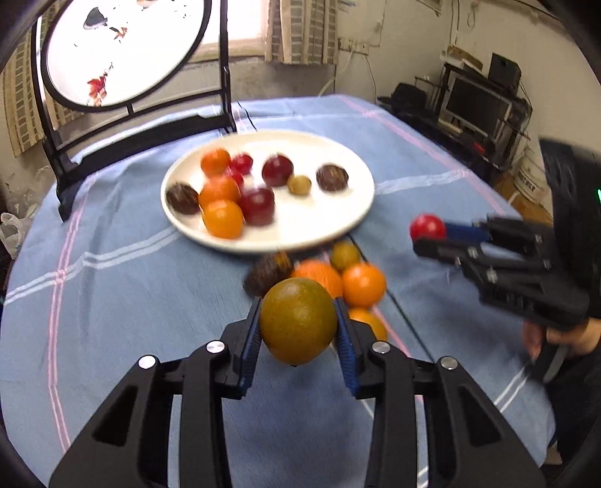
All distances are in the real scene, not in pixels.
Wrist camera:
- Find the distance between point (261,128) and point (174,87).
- approx 71.3 cm
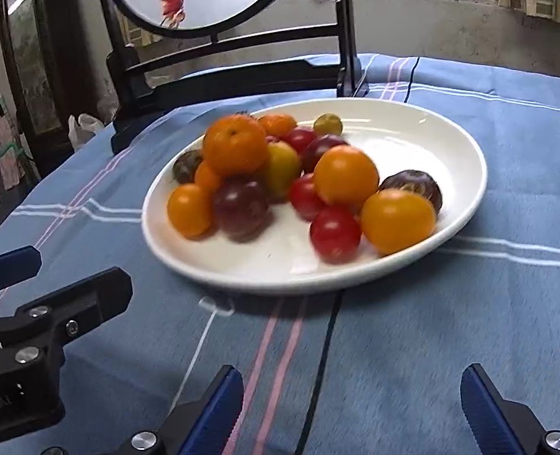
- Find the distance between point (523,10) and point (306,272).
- approx 91.1 cm
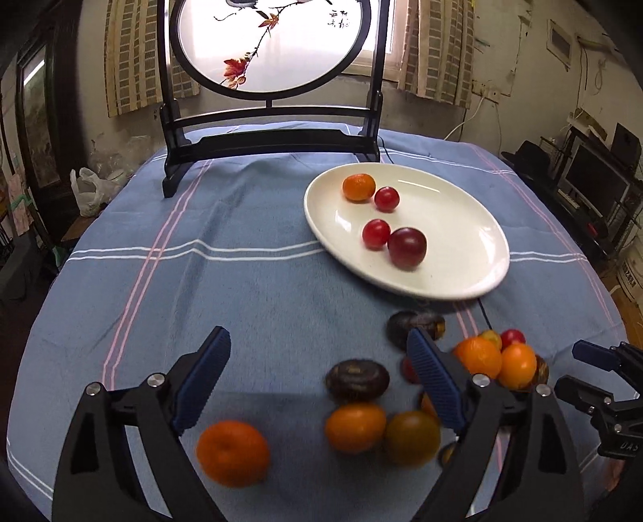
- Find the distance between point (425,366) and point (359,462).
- approx 9.6 cm
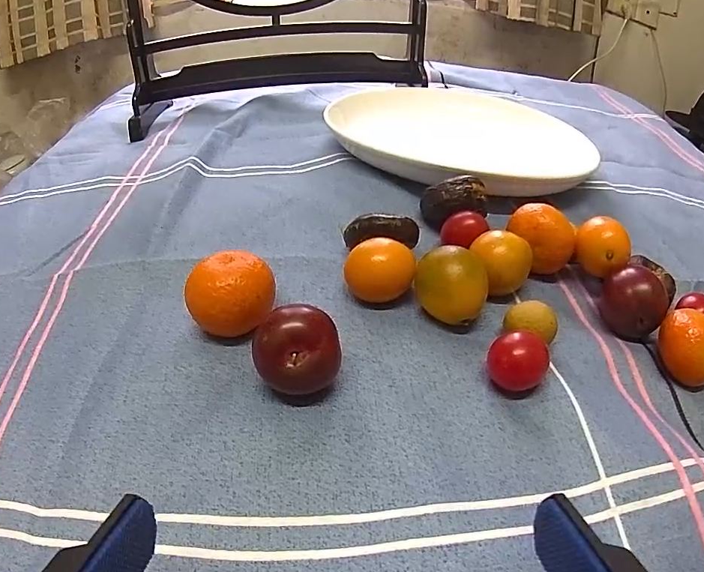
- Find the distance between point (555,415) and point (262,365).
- approx 13.0 cm
